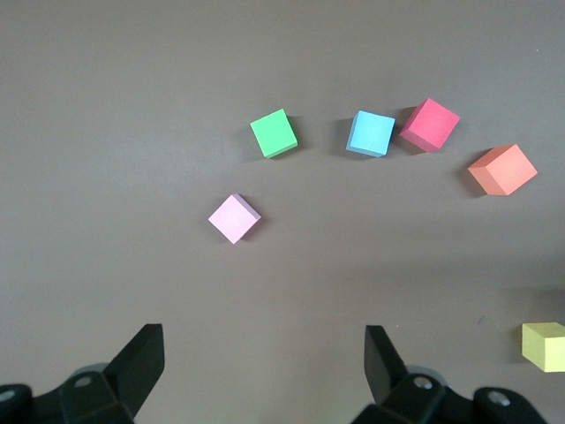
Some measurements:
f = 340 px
How far should I advance the hand so its fingertips are level with the green block seen at (x=275, y=136)?
A. 419 mm B. 690 mm
Answer:
A
Up or down, and how much, to bring the fingers in line with the green block seen at (x=275, y=136) in the wrist camera picture?
A. up: 158 mm B. down: 158 mm
Answer:
A
